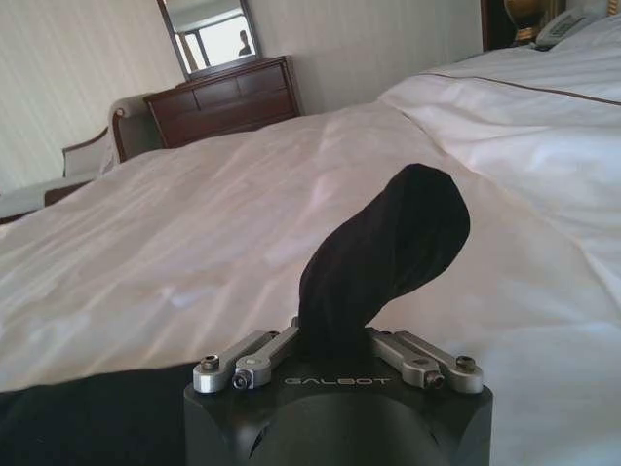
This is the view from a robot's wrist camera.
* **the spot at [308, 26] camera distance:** 3.16m
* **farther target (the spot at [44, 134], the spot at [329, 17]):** the spot at [44, 134]
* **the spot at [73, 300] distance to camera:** 0.51m
